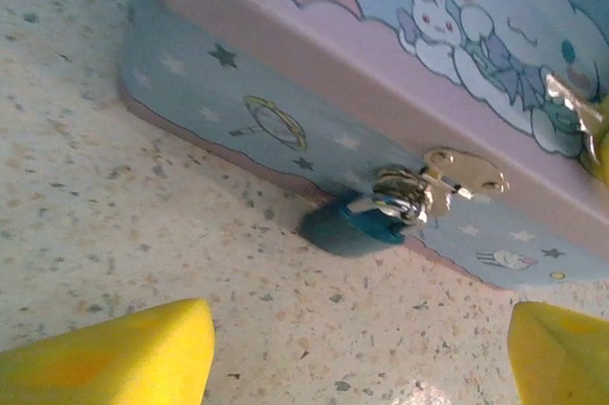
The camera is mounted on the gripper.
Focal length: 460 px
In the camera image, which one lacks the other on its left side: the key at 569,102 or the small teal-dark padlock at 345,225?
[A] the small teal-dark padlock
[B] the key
[A] the small teal-dark padlock

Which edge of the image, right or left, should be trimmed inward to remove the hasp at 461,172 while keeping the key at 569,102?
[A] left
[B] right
[A] left

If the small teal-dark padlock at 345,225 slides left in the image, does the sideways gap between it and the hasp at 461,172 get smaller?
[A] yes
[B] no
[B] no

